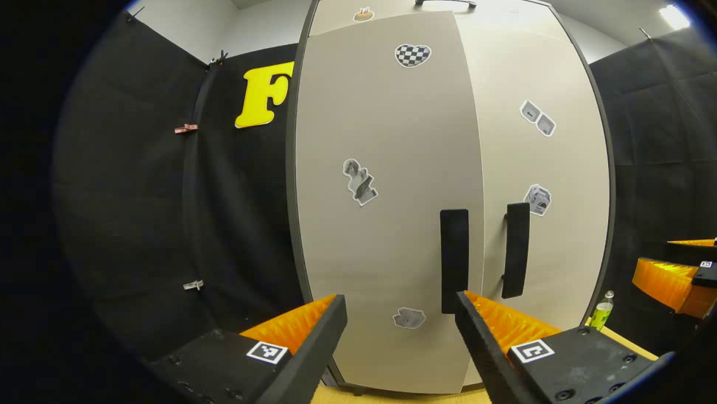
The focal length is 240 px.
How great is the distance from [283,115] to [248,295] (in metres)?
0.924

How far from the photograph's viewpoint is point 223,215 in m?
0.923

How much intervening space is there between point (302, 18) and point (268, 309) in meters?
1.743

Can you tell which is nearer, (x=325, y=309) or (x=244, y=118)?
(x=325, y=309)

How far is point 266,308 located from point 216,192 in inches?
24.65

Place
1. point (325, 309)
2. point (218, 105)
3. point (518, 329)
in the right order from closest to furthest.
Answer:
1. point (518, 329)
2. point (325, 309)
3. point (218, 105)

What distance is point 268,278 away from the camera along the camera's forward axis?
945mm

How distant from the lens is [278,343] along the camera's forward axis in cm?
9.0

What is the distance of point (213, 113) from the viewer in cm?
90.1

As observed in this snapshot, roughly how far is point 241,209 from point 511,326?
3.380 feet

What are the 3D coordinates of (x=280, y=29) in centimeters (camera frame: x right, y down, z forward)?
(-50.8, -106.8, 93.1)

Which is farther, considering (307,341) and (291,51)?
(291,51)

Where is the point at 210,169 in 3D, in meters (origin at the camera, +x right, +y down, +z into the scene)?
(-0.680, -0.148, 0.909)

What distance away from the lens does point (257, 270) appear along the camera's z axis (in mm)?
940

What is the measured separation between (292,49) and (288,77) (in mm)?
207

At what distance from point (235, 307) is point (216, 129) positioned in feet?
3.034

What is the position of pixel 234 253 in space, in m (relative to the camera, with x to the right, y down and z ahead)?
(-0.562, 0.266, 0.928)

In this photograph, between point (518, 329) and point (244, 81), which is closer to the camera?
point (518, 329)

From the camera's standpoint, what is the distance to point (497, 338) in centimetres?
7.9

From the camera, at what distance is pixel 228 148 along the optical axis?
0.919 m

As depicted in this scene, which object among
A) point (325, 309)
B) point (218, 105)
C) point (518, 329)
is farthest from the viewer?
point (218, 105)

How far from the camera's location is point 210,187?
0.910m

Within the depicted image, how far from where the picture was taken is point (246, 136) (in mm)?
925
